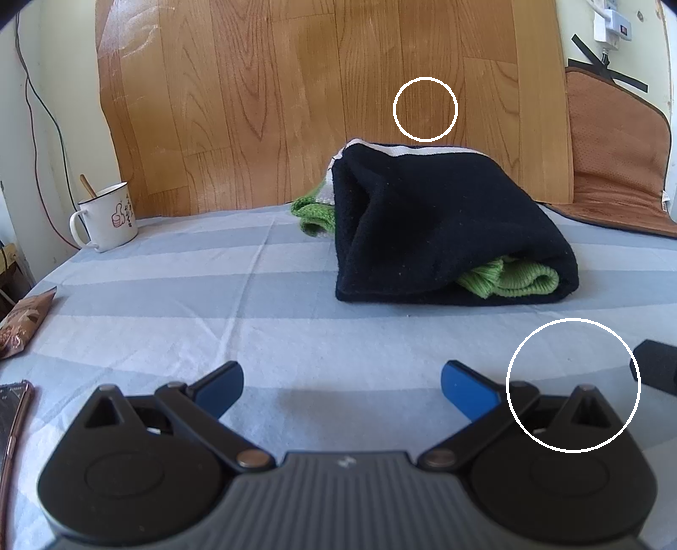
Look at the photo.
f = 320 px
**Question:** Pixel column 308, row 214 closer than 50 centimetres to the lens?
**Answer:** yep

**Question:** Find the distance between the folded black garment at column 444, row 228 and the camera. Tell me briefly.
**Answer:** About 21 centimetres from the camera.

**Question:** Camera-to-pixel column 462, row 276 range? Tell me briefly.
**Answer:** Maybe 21 centimetres.

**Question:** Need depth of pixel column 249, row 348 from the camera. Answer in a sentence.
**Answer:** Pixel column 249, row 348 sits about 20 centimetres away.

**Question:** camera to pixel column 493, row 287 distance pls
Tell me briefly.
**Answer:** Estimated at 20 centimetres.

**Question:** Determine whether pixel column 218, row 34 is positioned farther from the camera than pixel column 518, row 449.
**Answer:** yep

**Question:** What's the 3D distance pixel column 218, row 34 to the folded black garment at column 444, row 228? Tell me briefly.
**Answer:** Approximately 42 centimetres.

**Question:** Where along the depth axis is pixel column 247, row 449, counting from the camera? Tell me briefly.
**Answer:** Approximately 6 centimetres.

